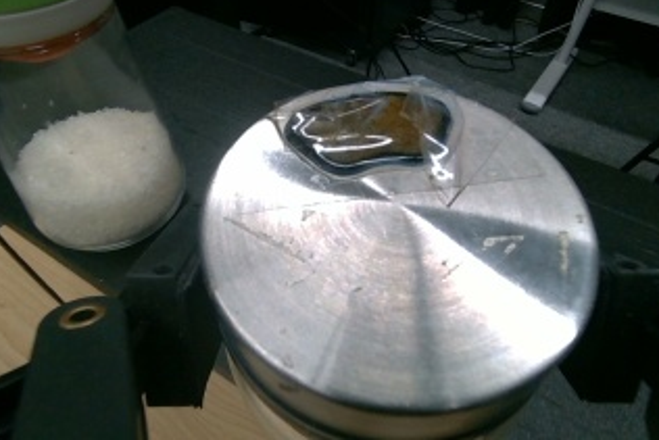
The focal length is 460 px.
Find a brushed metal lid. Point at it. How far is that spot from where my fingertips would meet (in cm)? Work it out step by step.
Where the fingertips would meet: pixel (367, 216), depth ≈ 11.2 cm
Brushed metal lid: pixel (391, 261), depth ≈ 6.7 cm
Forward = object depth - fingertip depth = 6.7 - 11.2 = -4.5 cm
Right of the fingertips ≈ 0.0 cm
Down from the fingertips ≈ 0.4 cm
Distance = √(forward² + right² + down²) = √((-4.5)² + 0.0² + 0.4²) = 4.5 cm
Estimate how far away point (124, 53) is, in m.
0.156
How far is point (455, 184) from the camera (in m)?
0.076
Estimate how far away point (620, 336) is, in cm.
7.0
